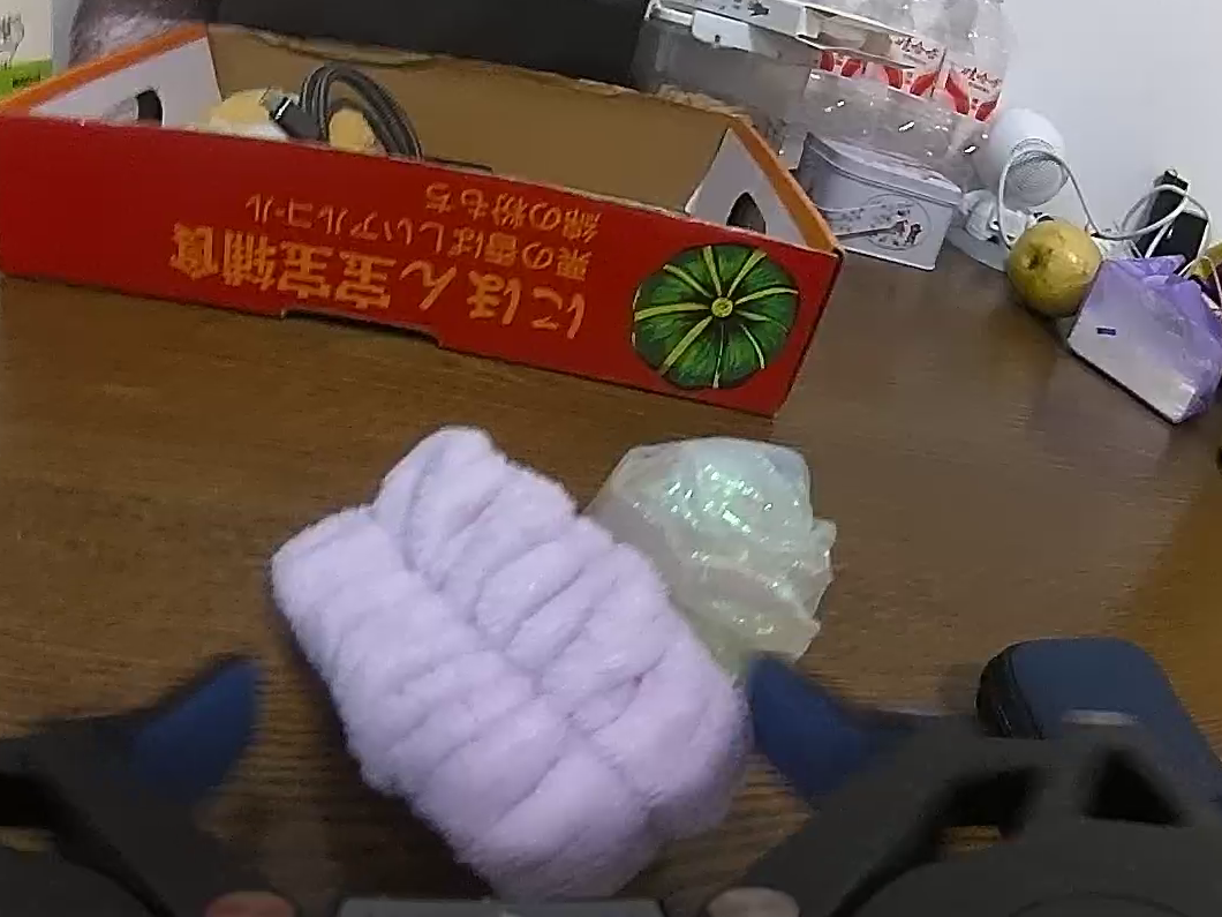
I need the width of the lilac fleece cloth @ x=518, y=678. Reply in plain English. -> A grasp on the lilac fleece cloth @ x=518, y=678 requires a jaw opening of about 59 mm.
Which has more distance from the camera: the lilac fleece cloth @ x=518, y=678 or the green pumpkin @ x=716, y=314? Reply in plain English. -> Of the green pumpkin @ x=716, y=314 and the lilac fleece cloth @ x=518, y=678, the one with the larger depth is the green pumpkin.
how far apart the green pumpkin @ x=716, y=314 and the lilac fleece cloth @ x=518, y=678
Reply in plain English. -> From the green pumpkin @ x=716, y=314 to the lilac fleece cloth @ x=518, y=678 it is 197 mm.
